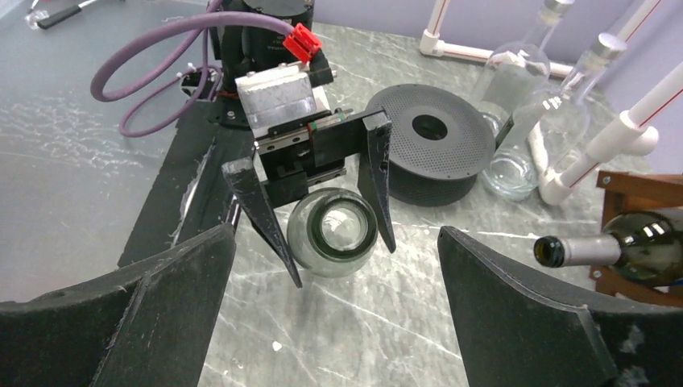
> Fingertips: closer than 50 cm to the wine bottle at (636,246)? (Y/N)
Y.
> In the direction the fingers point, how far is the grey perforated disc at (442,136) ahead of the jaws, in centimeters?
32.7 cm.
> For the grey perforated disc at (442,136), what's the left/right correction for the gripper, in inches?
About 5.9 in right.
